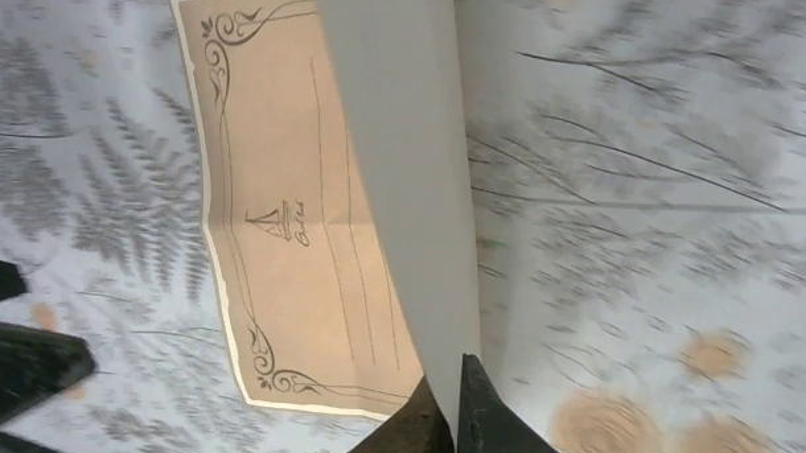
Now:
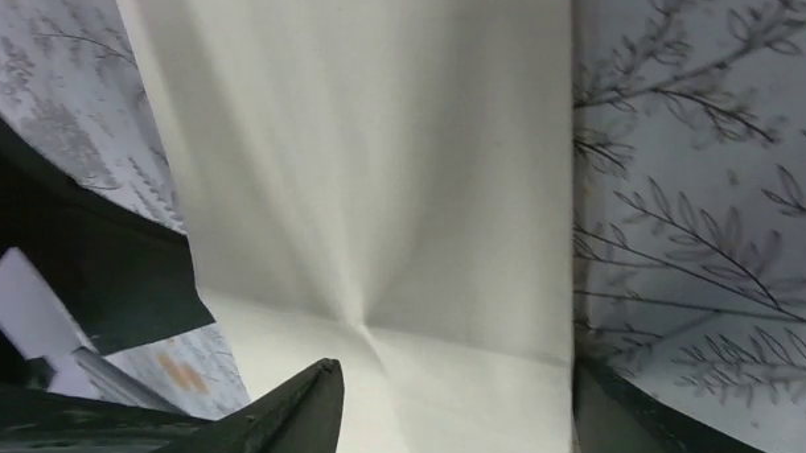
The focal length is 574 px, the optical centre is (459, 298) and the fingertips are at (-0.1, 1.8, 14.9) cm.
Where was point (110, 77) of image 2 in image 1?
[133, 11]
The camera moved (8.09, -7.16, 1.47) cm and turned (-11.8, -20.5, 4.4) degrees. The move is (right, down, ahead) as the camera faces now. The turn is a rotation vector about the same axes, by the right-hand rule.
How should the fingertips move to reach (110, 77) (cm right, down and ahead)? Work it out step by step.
In image 1: (133, 11)
Lens distortion: small
With the camera's turn undone = (133, 11) rotated by (11.8, 20.5, -4.4) degrees = (321, -83)
Disparity in x = 321 - 110 = 211 px
Pixels from centre = 321 - 459 = -138 px
Depth = (focal length * move right - pixels from centre * move ahead) / disparity = (574 * 8.09 - (-138) * 1.47) / 211 = (4643.66 - (-202.86)) / 211 = 4846.52 / 211 = 23.0 cm
Right of the camera ≈ -14.3 cm
Down from the camera ≈ -9.0 cm
Offset = (right, down, depth) - fingertips = (-14.3, -9.0, 23.0) - (-0.1, 1.8, 14.9) = (-14.2, -10.8, 8.1) cm
Would the fingertips close on that exact spot? no
